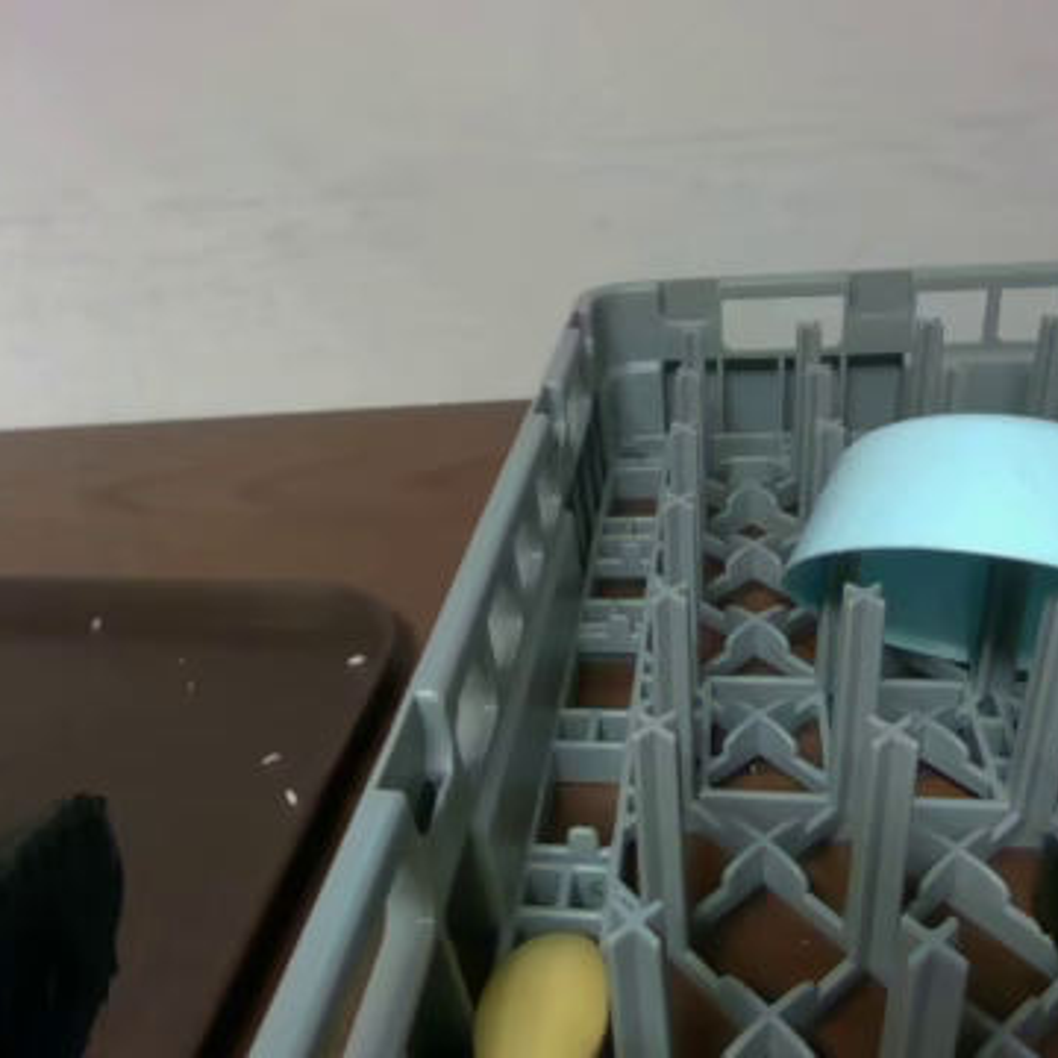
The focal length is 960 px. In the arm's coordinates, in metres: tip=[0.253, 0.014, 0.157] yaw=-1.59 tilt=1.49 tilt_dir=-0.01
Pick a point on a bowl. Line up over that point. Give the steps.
Bowl: pixel (997, 542)
Spot straight below the gripper: below the picture
Offset right in the picture: about 0.099 m
Offset up in the picture: about 0.137 m
Picture right, in the arm's axes = (cos(yaw), sin(yaw)) = (cos(-1.59), sin(-1.59)) = (-0.019, -1.000)
Picture up, in the arm's axes = (-sin(yaw), cos(yaw)) = (1.000, -0.019)
Move = offset right * picture right + offset up * picture up = 0.099 * (-0.019, -1.000) + 0.137 * (1.000, -0.019) = (0.135, -0.102) m
Goal = tip + move = (0.253, 0.014) + (0.135, -0.102) = (0.388, -0.088) m
Length of the move = sqrt(0.135^2 + (-0.102)^2) = 0.169 m
Lined up already (within 0.02 m)? 0.169 >= 0.02, so no
